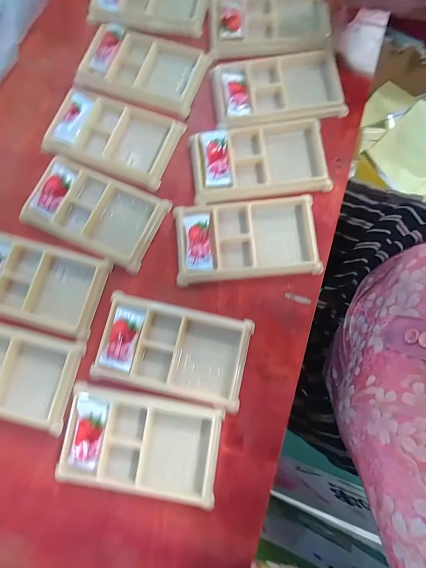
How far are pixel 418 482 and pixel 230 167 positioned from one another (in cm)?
29.9

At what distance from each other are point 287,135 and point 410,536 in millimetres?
344

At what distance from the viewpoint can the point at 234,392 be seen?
0.272 m

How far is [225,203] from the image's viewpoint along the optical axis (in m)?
0.308

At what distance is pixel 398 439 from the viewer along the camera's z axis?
23.2 cm

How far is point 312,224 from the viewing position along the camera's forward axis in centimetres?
30.3

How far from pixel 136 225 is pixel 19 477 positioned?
25.6 cm

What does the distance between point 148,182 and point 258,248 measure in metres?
0.135

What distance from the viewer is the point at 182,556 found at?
254mm

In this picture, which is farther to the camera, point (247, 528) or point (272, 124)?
point (272, 124)

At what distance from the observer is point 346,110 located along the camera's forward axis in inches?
12.75

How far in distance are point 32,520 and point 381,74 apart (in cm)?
119.6

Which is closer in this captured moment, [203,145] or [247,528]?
[247,528]

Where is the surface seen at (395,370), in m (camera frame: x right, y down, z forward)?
(0.156, 0.074, 0.260)

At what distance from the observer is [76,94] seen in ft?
1.094

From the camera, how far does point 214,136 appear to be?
0.316m

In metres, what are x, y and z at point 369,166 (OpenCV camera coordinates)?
(0.422, -0.317, 0.826)

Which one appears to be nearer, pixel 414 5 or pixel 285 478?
pixel 414 5

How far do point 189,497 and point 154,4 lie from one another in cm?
50.8

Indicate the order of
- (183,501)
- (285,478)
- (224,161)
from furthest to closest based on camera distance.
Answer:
1. (285,478)
2. (224,161)
3. (183,501)

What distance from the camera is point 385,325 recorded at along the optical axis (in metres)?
0.286

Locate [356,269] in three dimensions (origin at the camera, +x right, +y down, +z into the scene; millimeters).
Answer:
(207, -20, 440)

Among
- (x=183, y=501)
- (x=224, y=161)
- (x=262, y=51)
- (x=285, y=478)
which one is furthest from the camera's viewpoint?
(x=285, y=478)
